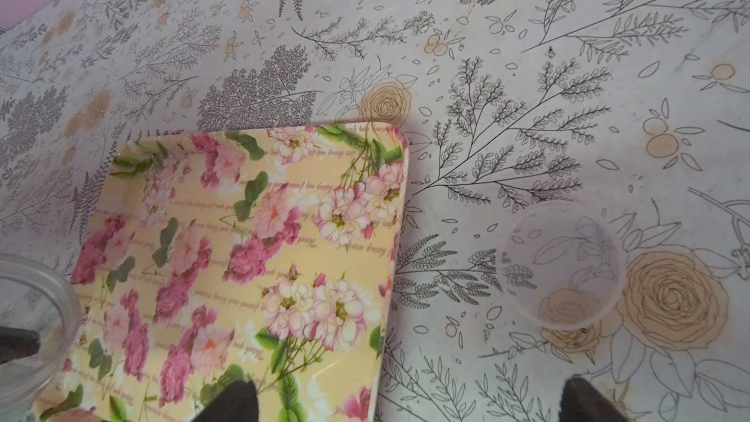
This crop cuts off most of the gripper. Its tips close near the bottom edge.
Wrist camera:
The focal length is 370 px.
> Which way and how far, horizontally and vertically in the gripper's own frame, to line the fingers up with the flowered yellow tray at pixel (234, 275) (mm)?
It's 120 mm to the left and 72 mm down in the gripper's frame.
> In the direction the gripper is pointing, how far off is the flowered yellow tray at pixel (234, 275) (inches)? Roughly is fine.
Around 6 in to go.
